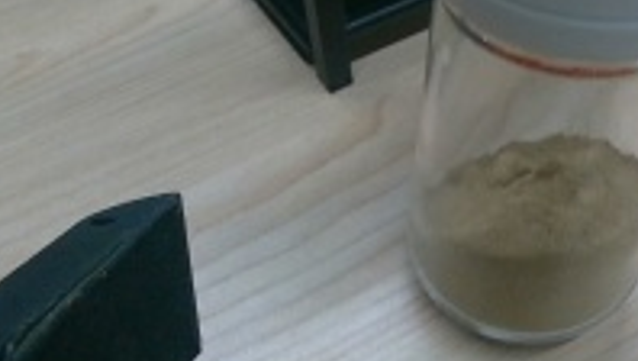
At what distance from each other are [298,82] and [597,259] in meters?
0.146

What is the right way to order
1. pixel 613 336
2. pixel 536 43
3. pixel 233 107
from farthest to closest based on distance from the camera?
pixel 233 107, pixel 613 336, pixel 536 43

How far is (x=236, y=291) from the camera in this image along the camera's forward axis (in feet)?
0.723

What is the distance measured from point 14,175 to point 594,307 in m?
0.196

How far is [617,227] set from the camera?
15.9cm

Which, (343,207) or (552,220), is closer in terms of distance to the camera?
(552,220)

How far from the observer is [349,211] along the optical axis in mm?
236

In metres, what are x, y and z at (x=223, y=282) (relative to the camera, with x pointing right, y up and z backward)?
(-0.028, -0.032, -0.223)

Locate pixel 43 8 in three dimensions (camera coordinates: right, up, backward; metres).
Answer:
(-0.111, 0.071, -0.317)

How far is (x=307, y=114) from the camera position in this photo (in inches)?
10.42

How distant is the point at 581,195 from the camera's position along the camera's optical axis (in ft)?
0.497

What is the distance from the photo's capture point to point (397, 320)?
0.679 feet

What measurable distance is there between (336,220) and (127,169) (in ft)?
0.251

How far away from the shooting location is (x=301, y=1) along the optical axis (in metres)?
0.283

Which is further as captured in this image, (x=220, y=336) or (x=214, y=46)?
(x=214, y=46)

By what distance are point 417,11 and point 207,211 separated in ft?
0.375

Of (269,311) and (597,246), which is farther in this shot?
(269,311)

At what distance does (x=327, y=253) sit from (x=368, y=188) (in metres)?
0.029

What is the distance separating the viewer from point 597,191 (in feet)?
0.496

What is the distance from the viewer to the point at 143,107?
0.274 metres

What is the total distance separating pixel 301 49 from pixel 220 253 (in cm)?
9.2

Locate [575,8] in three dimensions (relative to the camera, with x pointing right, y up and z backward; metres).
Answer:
(0.045, 0.030, -0.118)

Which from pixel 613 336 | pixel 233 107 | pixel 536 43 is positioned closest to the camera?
pixel 536 43
